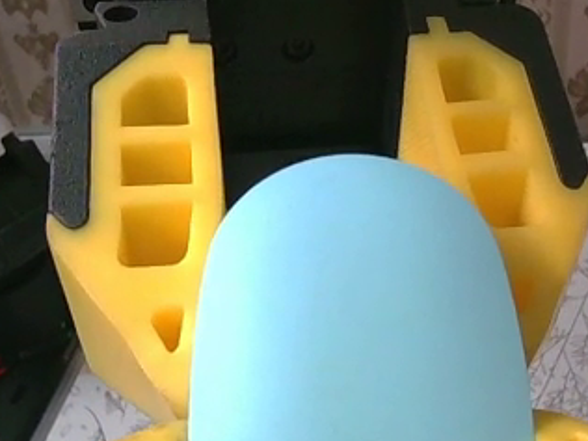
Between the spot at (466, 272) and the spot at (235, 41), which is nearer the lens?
the spot at (466, 272)
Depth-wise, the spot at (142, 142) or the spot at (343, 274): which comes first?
the spot at (343, 274)
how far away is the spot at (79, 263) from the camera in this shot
roughly 4.1 inches
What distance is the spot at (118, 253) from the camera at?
roughly 4.2 inches
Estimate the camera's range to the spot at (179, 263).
roughly 4.2 inches
